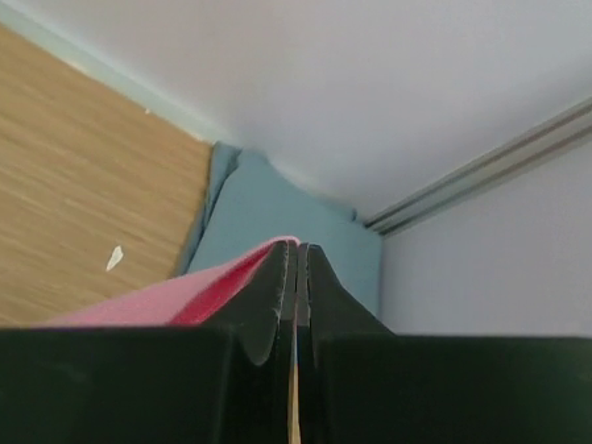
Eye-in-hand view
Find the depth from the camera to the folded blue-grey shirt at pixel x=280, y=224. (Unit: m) 0.627 meters
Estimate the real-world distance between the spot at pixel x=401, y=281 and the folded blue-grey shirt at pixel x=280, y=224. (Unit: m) 0.187 meters
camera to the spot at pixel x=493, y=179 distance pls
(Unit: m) 0.627 meters
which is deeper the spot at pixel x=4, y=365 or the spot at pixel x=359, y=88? The spot at pixel x=359, y=88
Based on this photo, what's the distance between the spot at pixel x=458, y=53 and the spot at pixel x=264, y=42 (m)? 0.204 meters
